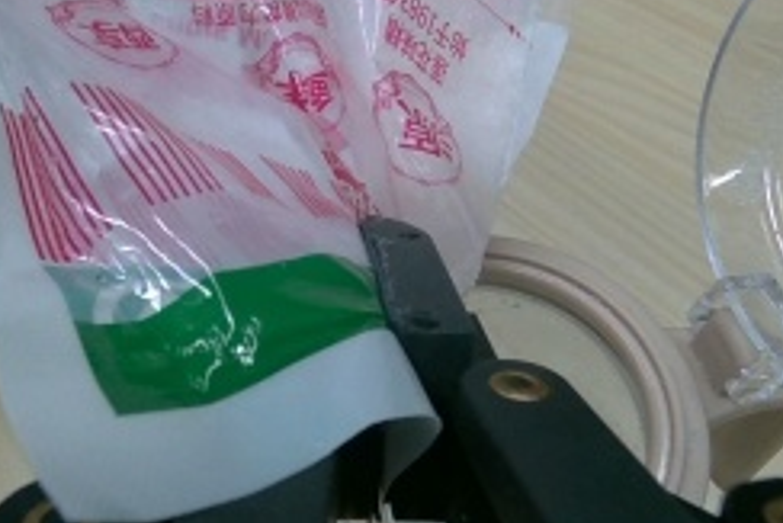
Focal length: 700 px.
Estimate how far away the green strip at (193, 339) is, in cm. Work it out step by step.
True size ≈ 3.3 cm
Endpoints: (87, 354), (379, 314)
Apparent size = √((379 - 87)² + (354 - 314)²) = 295 px
Depth = focal length · true size / apparent size = 700 · 3.3 / 295 = 7.8 cm
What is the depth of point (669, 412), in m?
0.129
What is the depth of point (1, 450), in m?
0.241
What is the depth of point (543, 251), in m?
0.153
